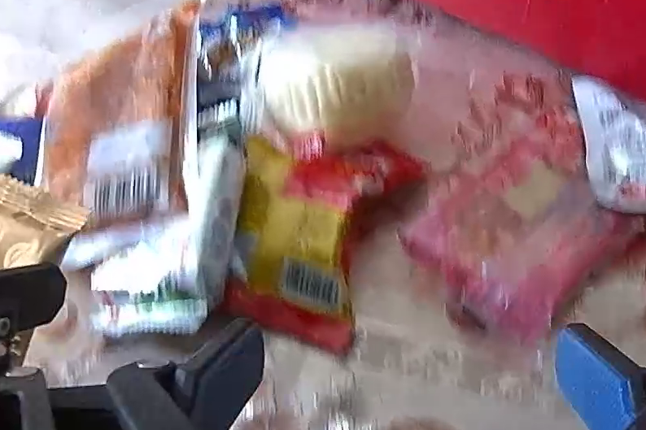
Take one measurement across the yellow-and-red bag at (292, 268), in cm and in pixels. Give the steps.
True size ≈ 7.1 cm
Edges: (270, 330), (335, 154)
Apparent size = √((335 - 270)² + (330 - 154)²) = 188 px
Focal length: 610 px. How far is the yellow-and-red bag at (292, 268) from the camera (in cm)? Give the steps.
Distance from the camera = focal length · true size / apparent size = 610 · 7.1 / 188 = 23.0 cm
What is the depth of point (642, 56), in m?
0.262
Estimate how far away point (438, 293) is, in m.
0.229
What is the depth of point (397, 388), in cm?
20.7
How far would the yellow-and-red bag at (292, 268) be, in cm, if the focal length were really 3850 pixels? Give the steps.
Distance from the camera = focal length · true size / apparent size = 3850 · 7.1 / 188 = 145.4 cm
